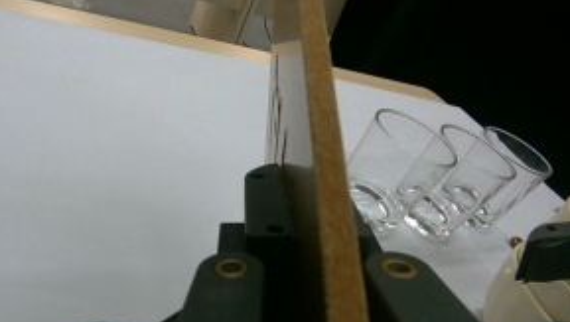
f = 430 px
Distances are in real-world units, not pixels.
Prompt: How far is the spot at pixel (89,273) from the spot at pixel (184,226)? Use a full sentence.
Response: The straight-line distance between the spot at pixel (89,273) and the spot at pixel (184,226) is 7.3 cm.

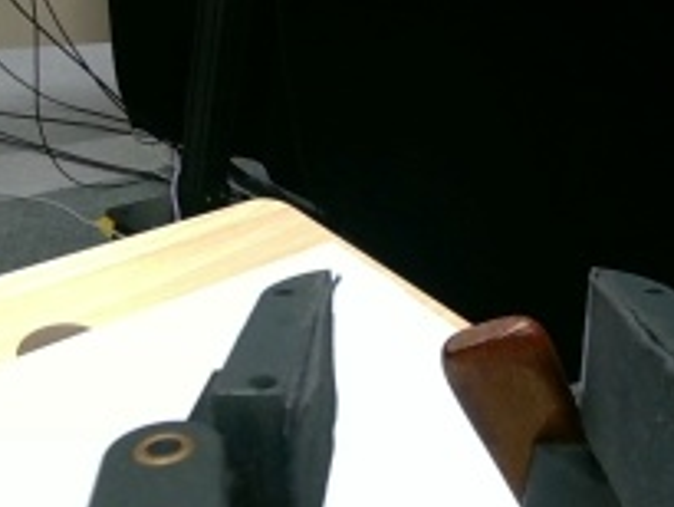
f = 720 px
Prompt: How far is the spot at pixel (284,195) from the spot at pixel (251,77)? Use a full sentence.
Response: The straight-line distance between the spot at pixel (284,195) and the spot at pixel (251,77) is 28.0 cm.

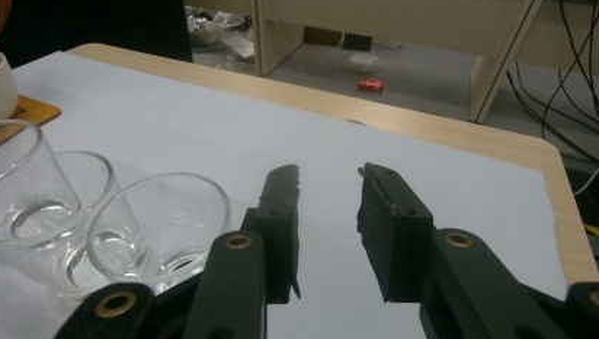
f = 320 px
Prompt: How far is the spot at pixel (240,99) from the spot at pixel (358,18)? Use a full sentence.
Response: The straight-line distance between the spot at pixel (240,99) and the spot at pixel (358,18) is 129.1 cm.

